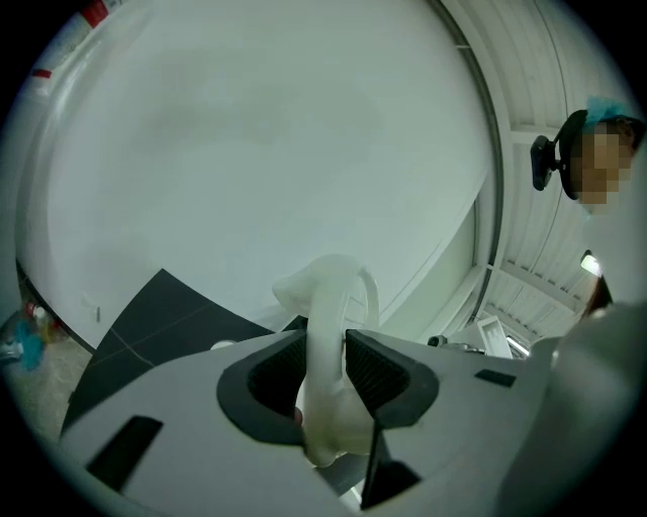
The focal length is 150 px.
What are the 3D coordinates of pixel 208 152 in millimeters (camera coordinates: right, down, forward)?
(-234, -212, 228)

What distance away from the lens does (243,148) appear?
254 millimetres

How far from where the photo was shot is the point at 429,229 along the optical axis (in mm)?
610

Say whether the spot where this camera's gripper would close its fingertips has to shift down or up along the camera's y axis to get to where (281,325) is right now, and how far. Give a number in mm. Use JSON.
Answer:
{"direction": "down", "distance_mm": 169}

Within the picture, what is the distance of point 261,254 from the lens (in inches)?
14.04

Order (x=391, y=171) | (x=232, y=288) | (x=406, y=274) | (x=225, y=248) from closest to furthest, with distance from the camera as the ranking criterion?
1. (x=225, y=248)
2. (x=232, y=288)
3. (x=391, y=171)
4. (x=406, y=274)

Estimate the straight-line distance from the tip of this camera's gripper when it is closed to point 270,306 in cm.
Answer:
36.3

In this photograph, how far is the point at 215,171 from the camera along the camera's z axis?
0.249 m

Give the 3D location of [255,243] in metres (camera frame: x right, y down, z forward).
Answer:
(-0.163, -0.032, 0.341)

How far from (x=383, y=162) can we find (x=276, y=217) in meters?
0.348

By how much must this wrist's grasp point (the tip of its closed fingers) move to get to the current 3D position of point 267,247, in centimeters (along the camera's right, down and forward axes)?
(-14.7, -7.6, 24.6)

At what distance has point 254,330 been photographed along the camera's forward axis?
15.40 inches

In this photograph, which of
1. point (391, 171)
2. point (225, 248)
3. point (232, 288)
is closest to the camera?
point (225, 248)

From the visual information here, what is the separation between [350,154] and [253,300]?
0.468 meters

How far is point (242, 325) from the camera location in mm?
368

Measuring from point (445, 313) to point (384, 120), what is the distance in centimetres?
235.6

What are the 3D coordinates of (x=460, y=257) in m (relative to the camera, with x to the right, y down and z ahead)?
(1.509, 0.008, 1.368)

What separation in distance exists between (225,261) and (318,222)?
0.248 meters

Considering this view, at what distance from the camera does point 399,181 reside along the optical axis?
0.442 m

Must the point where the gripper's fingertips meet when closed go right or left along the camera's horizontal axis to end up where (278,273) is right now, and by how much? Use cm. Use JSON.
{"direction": "left", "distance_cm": 13.0}

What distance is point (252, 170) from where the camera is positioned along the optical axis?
0.279m

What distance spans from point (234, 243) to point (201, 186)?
5.66 inches

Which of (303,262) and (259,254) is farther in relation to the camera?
(303,262)

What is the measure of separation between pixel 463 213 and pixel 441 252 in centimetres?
31.9

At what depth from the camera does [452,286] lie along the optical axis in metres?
1.576

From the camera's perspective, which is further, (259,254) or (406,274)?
(406,274)

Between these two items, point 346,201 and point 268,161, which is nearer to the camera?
point 268,161
